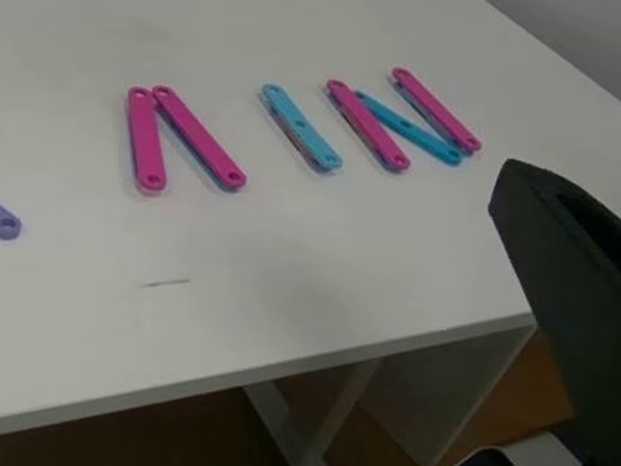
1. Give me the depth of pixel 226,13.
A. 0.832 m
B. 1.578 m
A
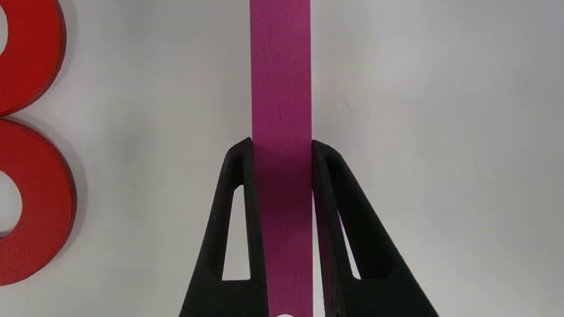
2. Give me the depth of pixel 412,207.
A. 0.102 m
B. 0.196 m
B
